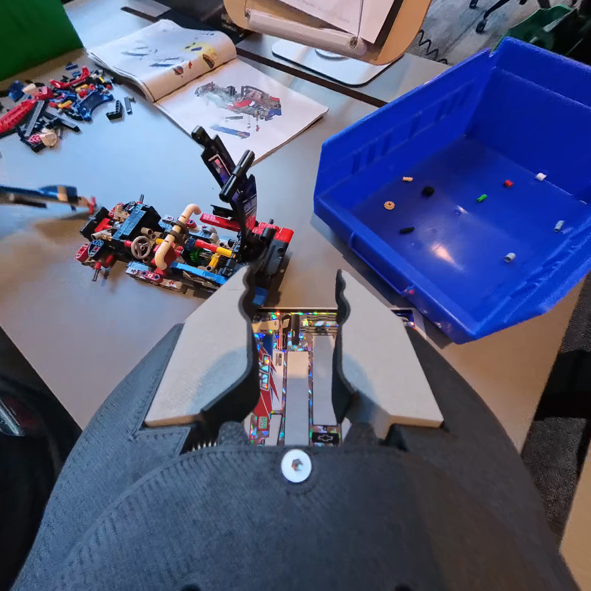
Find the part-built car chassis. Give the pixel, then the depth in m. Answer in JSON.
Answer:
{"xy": [179, 243], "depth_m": 0.248}

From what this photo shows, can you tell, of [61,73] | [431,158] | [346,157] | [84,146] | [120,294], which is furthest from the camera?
[61,73]

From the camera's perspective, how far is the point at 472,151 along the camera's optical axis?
0.35m

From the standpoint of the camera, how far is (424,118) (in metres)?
0.29

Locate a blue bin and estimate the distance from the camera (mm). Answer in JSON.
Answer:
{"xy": [464, 191], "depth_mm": 324}

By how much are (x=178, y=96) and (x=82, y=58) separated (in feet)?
0.97

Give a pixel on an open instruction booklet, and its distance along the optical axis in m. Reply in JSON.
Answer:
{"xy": [223, 96], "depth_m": 0.431}

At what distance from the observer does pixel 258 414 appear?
9.03 inches

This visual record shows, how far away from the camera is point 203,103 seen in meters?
0.43

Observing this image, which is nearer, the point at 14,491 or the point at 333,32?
the point at 14,491

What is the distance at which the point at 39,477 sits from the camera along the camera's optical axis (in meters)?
0.29

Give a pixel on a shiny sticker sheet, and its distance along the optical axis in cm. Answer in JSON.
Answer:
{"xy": [284, 350], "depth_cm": 25.3}

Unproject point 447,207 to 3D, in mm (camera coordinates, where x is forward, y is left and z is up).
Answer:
(315, -193, 112)

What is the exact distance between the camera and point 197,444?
0.06 meters

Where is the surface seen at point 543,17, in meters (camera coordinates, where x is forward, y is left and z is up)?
(1.266, -1.268, 1.422)

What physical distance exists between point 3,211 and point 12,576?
0.43 m

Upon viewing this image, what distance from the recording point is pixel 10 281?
303 mm

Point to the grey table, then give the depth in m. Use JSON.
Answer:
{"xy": [96, 303], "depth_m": 0.285}

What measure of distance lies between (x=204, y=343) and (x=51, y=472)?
40.8cm

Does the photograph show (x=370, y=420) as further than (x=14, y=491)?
No

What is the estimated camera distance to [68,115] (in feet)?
1.44
